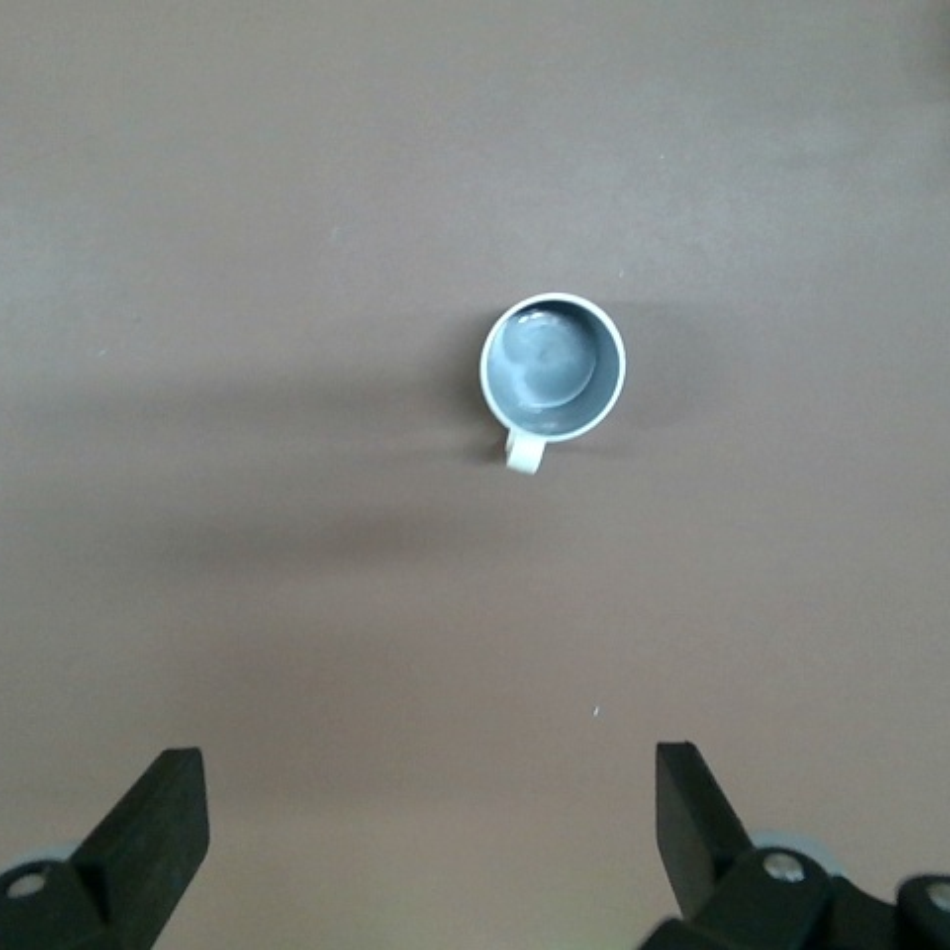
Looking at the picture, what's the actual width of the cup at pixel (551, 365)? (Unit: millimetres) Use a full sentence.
The real width of the cup at pixel (551, 365) is roughly 95 millimetres.
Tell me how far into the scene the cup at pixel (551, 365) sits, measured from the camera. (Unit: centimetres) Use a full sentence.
The range from the camera to the cup at pixel (551, 365) is 52.8 centimetres.
